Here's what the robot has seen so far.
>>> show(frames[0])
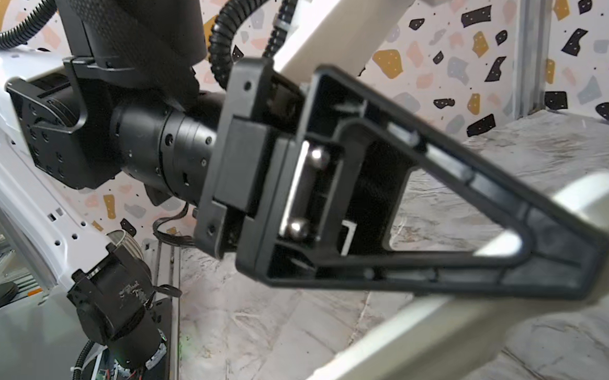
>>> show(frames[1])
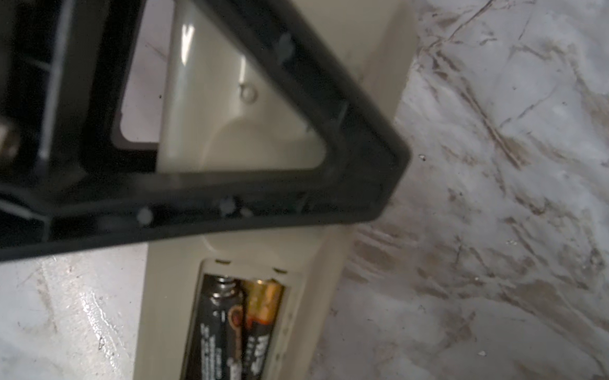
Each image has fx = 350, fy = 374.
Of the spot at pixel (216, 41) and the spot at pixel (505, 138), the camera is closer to the spot at pixel (216, 41).
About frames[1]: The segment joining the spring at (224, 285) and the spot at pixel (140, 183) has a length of 1.3 inches.
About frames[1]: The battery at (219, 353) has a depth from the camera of 3.2 inches.
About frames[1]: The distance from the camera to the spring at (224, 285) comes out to 3.2 inches.
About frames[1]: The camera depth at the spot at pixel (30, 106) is 1.9 inches.
